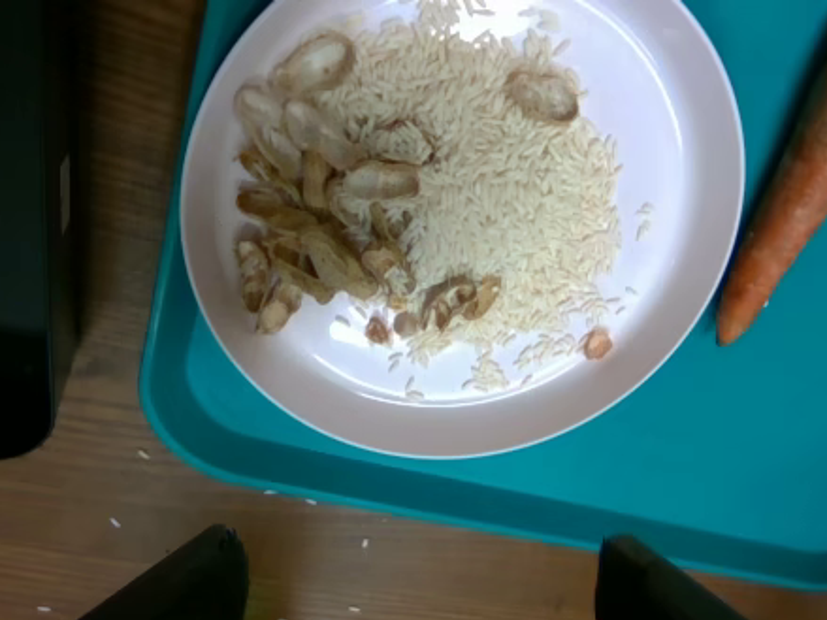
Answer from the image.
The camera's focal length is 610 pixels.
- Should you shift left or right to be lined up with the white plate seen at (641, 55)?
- To center on the white plate seen at (641, 55), the arm must translate right.
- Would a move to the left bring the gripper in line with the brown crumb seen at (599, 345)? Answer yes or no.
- No.
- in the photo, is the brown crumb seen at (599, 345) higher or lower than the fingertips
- The brown crumb seen at (599, 345) is higher in the photo.
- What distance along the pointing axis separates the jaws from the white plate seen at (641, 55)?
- The along-axis distance from the fingertips to the white plate seen at (641, 55) works out to 142 millimetres.
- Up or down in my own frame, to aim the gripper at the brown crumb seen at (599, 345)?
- In the gripper frame, the vertical direction toward the brown crumb seen at (599, 345) is down.
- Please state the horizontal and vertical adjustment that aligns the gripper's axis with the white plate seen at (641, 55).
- To line the gripper up with the white plate seen at (641, 55) in its own frame, it should move 69 millimetres to the right and 69 millimetres up.
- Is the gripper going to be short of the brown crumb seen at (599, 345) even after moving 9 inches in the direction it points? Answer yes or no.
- No.
